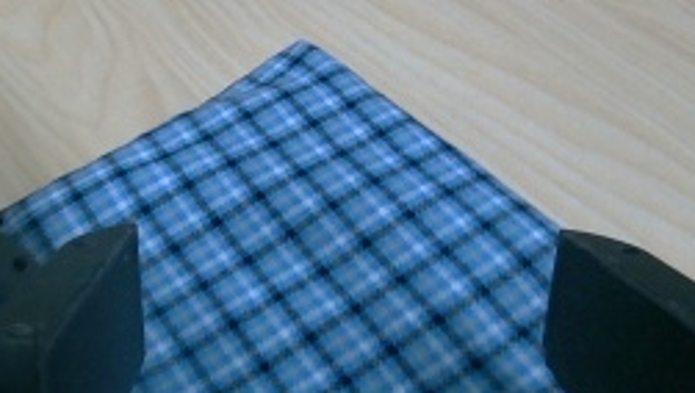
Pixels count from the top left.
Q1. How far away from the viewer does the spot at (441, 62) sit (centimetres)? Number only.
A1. 21.6

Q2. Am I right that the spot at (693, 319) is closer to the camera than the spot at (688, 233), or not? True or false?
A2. True.

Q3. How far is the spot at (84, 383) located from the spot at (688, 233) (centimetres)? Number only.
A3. 17.5

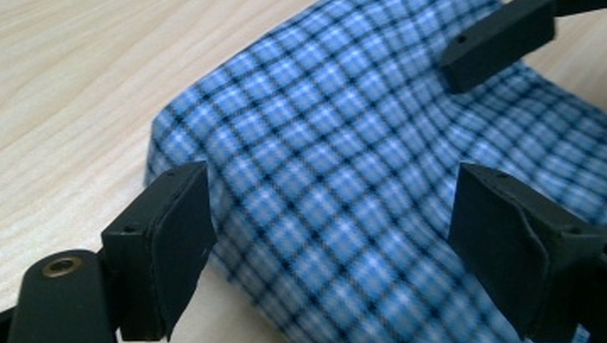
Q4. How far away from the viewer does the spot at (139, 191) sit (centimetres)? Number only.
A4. 14.4

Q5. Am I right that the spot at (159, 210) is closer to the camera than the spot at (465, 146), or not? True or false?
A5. True.

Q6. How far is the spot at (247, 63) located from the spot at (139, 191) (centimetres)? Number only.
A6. 6.8

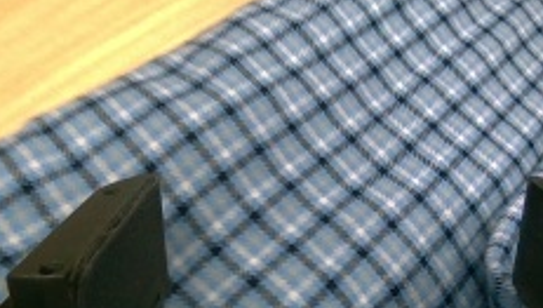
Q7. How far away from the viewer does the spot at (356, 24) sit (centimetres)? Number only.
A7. 14.8

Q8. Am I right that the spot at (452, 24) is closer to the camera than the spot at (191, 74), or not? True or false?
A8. False.

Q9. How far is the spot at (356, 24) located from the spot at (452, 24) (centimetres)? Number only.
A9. 3.5

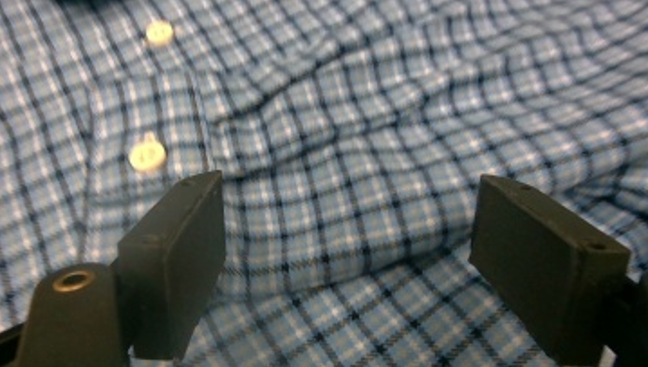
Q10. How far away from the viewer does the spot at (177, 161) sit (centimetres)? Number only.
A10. 11.2

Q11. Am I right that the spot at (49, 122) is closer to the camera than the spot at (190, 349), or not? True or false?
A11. False.

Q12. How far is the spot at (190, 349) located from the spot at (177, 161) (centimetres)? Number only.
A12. 5.1

